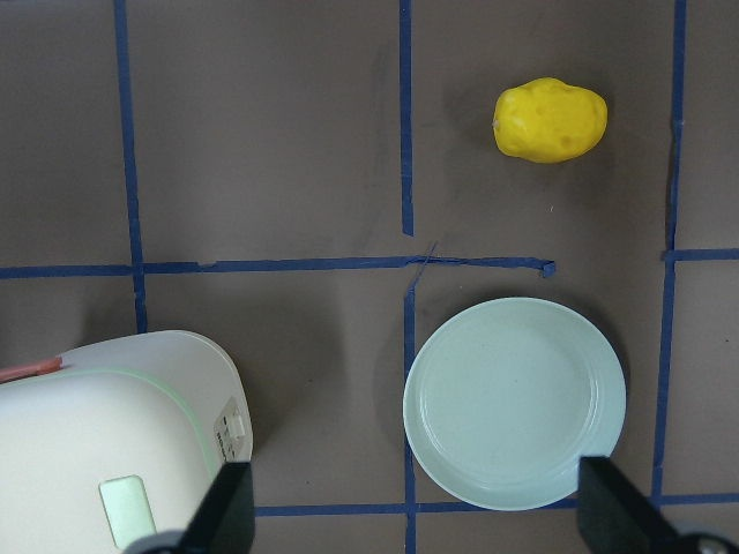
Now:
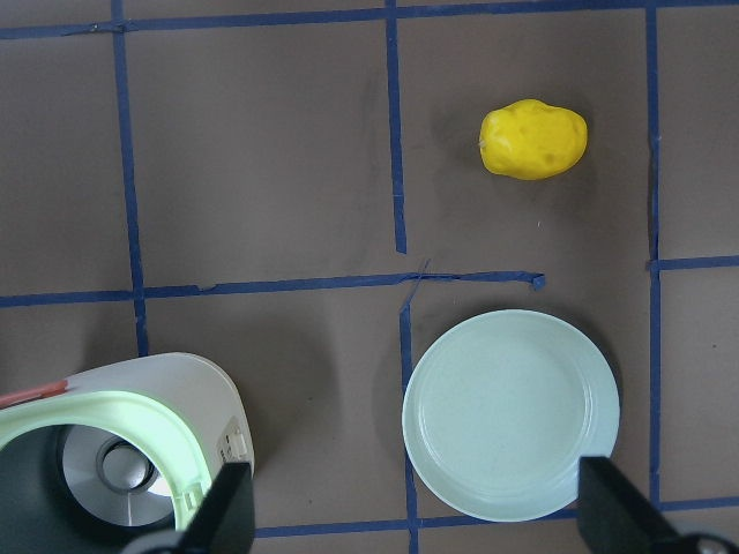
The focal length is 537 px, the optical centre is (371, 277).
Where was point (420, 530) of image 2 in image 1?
[418, 514]
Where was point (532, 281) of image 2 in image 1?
[542, 267]
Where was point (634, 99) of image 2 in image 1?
[658, 81]
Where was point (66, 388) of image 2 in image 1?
[60, 365]
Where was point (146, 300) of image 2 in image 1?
[145, 276]
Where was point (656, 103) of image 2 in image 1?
[680, 85]
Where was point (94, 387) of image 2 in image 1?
[89, 365]
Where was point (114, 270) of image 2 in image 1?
[114, 244]
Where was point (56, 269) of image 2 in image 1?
[54, 241]
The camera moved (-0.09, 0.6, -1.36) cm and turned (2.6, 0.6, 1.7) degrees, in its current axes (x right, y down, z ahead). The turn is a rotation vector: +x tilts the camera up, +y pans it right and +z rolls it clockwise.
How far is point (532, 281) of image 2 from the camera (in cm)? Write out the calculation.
Match in image 1: (542, 267)
Lens distortion: small
With the camera's turn undone = (542, 267) rotated by (-2.6, -0.6, -1.7) degrees = (536, 286)
Parallax in y = 286 - 281 = 5 px, too small to triangulate
Depth by eye ≈ 50.4 cm
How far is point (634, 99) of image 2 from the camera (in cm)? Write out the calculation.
Match in image 1: (658, 81)
Lens distortion: small
With the camera's turn undone = (658, 81) rotated by (-2.6, -0.6, -1.7) degrees = (641, 101)
Parallax in x = 641 - 634 = 7 px, too small to triangulate
Depth by eye ≈ 49.0 cm
